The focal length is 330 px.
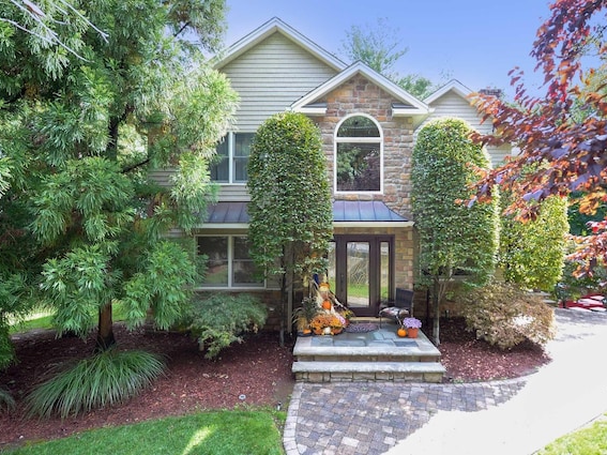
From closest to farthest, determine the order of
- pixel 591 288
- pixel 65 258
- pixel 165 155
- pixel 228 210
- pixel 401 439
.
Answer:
1. pixel 401 439
2. pixel 65 258
3. pixel 165 155
4. pixel 228 210
5. pixel 591 288

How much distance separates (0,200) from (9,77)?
200cm

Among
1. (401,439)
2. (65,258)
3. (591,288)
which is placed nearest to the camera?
(401,439)

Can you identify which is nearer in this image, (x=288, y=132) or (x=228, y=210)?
(x=288, y=132)

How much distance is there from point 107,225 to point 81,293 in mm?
1146

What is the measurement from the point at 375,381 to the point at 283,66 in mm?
9157

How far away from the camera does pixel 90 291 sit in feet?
17.5

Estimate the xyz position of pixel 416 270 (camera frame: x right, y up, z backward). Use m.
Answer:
(3.19, -1.19, -8.96)

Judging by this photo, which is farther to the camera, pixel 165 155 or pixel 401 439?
pixel 165 155

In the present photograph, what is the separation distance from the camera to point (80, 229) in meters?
5.86

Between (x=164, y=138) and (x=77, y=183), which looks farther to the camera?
(x=164, y=138)

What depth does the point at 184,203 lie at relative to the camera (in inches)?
253

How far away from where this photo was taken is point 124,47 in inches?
235

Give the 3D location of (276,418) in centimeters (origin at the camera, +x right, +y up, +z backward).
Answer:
(-42, -308, -529)

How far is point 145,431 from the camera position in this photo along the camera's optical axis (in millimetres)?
5075

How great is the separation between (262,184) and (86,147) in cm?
340

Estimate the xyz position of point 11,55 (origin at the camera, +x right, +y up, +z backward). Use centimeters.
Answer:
(-430, 255, -502)

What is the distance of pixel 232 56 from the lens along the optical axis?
1006cm

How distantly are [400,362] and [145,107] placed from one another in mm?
7010

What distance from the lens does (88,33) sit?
229 inches

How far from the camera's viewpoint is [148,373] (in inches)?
252

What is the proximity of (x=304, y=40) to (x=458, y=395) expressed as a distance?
32.9ft

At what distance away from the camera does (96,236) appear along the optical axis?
5.44m
